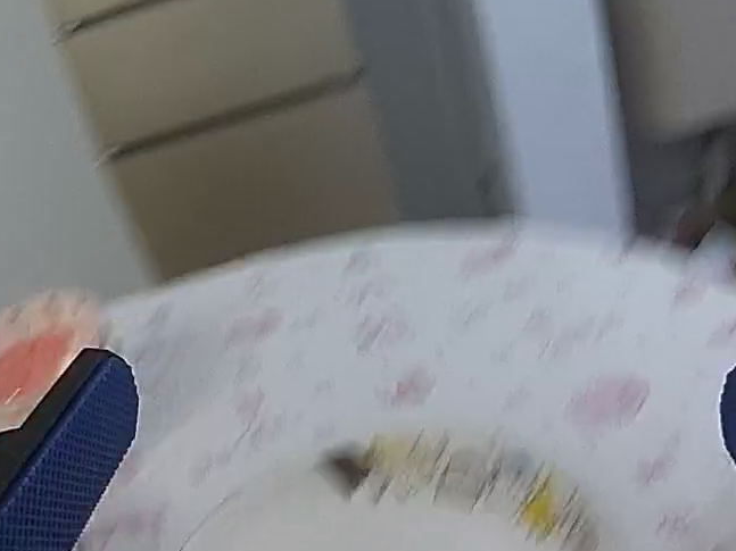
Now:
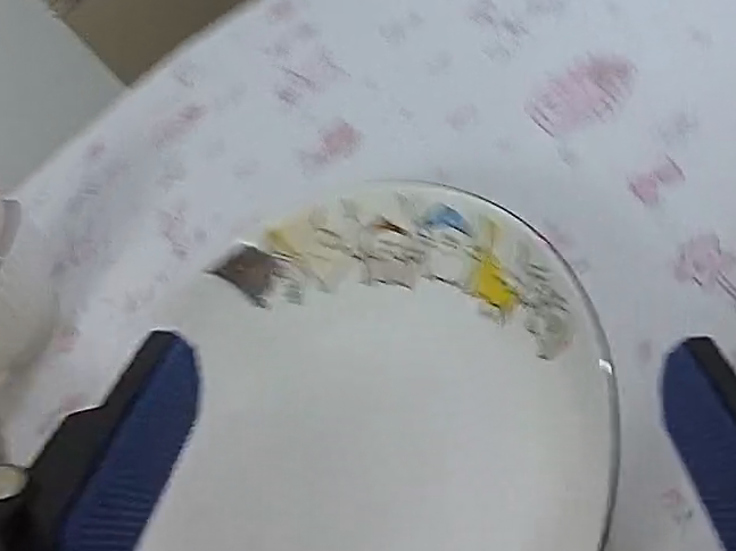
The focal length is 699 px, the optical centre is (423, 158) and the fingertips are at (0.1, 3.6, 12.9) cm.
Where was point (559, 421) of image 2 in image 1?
out of view
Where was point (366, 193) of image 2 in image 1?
[458, 435]
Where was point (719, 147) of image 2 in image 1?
[700, 456]
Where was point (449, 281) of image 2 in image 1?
[506, 505]
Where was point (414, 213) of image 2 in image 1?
[493, 453]
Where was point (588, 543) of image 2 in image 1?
out of view
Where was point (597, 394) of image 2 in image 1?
out of view
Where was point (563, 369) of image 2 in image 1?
out of view
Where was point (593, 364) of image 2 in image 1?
out of view
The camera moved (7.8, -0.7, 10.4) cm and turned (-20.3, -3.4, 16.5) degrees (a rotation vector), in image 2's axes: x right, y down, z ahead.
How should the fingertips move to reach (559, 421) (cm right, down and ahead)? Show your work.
Match in image 1: out of view, so can't triangulate
Estimated depth ≈ 18.2 cm
Right of the camera ≈ 3.8 cm
Down from the camera ≈ 7.3 cm
Offset = (right, down, depth) − fingertips = (3.8, 7.3, 18.2) − (0.1, 3.6, 12.9) = (3.7, 3.7, 5.3) cm
Between the fingers? no
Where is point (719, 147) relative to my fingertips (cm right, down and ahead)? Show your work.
Match in image 1: (700, 456)
Lens distortion: too large to triangulate
Estimated depth ≈ 21.7 cm
Right of the camera ≈ 9.8 cm
Down from the camera ≈ -0.4 cm
Offset = (right, down, depth) − fingertips = (9.8, -0.4, 21.7) − (0.1, 3.6, 12.9) = (9.7, -4.0, 8.8) cm
Between the fingers? no
